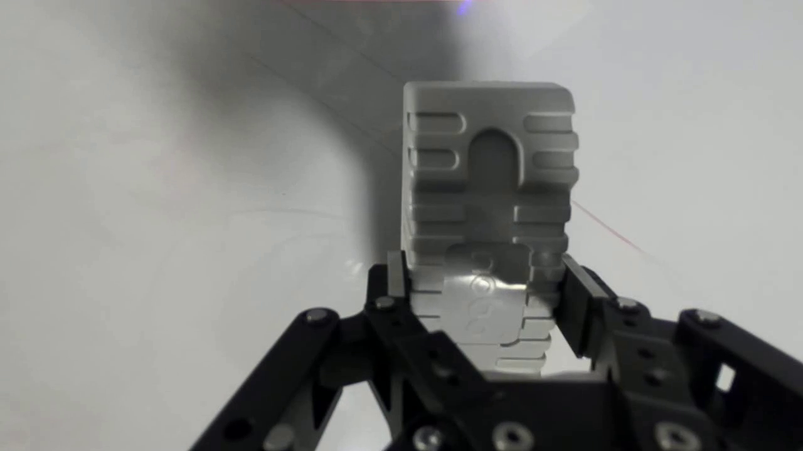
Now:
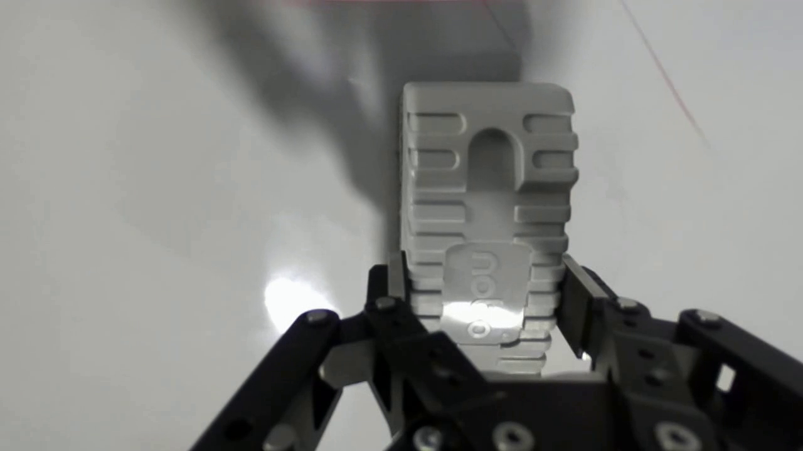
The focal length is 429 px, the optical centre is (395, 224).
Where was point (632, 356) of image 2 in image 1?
on the gripper
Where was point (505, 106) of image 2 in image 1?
moved
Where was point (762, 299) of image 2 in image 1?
hidden
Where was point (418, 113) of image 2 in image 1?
moved
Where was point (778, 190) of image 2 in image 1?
[724, 280]
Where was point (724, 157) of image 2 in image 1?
[659, 262]
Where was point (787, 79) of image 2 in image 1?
[681, 200]
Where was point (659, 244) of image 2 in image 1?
hidden
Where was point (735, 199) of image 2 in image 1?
[687, 293]
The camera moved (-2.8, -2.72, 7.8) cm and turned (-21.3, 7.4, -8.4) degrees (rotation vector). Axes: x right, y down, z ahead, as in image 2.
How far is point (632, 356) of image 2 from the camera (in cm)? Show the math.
Match in image 1: it moves with the camera, so can't triangulate
Estimated depth ≈ 9.5 cm
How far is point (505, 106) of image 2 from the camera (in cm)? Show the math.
Match in image 1: it moved, so can't triangulate
Estimated depth ≈ 13.9 cm
